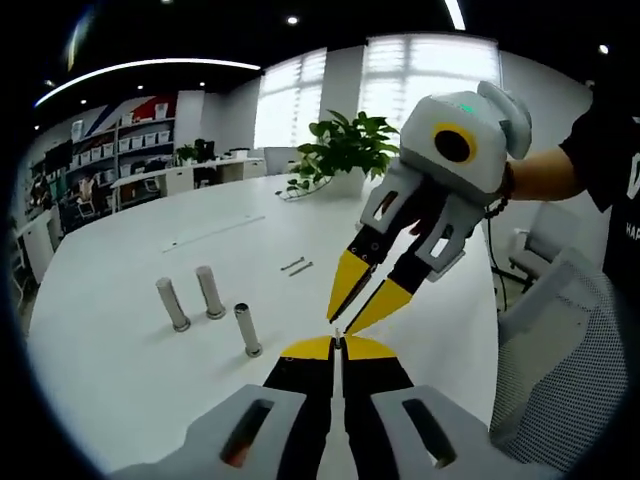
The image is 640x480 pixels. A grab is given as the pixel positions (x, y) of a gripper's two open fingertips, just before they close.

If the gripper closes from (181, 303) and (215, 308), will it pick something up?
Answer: No

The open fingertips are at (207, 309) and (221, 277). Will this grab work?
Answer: Yes

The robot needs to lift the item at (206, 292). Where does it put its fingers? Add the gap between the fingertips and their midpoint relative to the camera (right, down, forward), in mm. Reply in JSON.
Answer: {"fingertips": [[193, 296], [224, 287]], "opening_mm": 41, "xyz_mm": [-144, 56, 212]}

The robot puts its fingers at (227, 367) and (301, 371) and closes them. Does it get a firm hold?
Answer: No

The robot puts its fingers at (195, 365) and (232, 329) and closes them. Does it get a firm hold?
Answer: No

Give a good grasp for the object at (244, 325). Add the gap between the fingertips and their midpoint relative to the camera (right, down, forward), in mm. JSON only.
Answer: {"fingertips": [[229, 335], [265, 327]], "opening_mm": 36, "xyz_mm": [-80, 82, 174]}

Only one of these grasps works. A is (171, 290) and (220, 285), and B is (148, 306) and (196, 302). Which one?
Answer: B

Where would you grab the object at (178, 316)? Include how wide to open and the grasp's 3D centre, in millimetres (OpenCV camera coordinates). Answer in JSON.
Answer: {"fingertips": [[157, 310], [186, 297]], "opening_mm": 42, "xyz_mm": [-182, 68, 180]}

